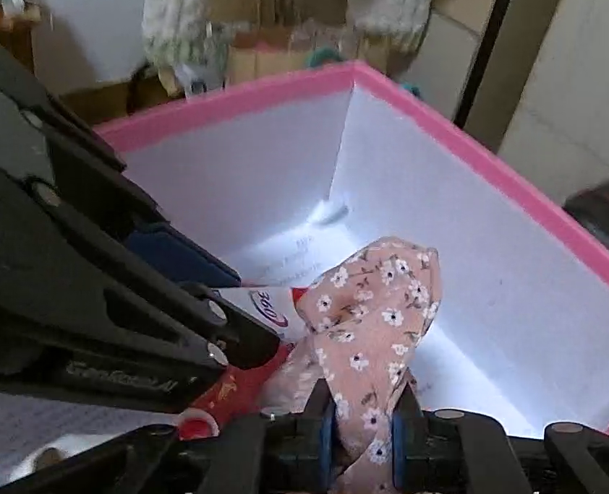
distance from camera to the point at (333,22)? Report lengths in centimeters. Roughly is fine. Spell it out. one hundred eighteen centimetres
The point at (150,145) further away than the point at (121,209)? Return a boolean. true
camera to the point at (471,331) distance pls
Report lengths in centimeters. Roughly is fine. Spell it out. twenty-seven centimetres
What's the distance from my viewpoint to the point at (520,312)? Report lengths in centimeters. Roughly is fine. Spell it out. twenty-four centimetres
Camera-wise, the point at (14,94) or the point at (122,90), which is closer? the point at (14,94)
Taking depth into account, what's the distance between the point at (520,312) and the point at (121,209)? Report lengths in centimeters. Roughly is fine. Spell it out. eighteen centimetres
Distance of the point at (333,22) relative to the point at (150,145)? Report lengths in centimeters. Roughly is fine. Spell it out. one hundred eight centimetres
